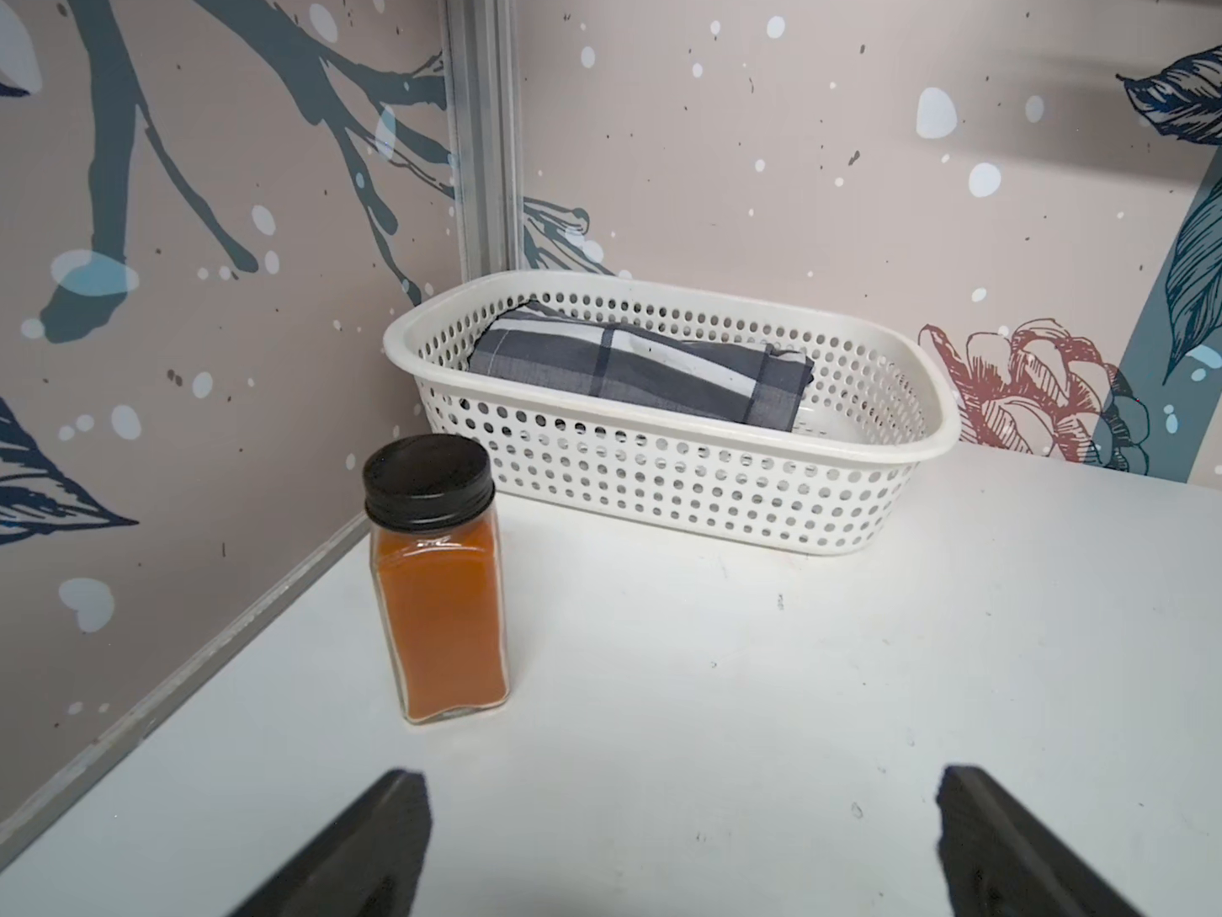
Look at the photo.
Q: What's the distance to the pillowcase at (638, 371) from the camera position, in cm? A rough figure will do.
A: 41cm
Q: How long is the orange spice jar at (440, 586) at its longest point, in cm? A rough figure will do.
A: 11cm
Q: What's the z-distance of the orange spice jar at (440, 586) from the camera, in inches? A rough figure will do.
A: 8in
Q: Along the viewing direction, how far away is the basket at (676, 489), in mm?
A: 332mm
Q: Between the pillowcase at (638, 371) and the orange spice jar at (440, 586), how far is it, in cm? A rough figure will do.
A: 24cm
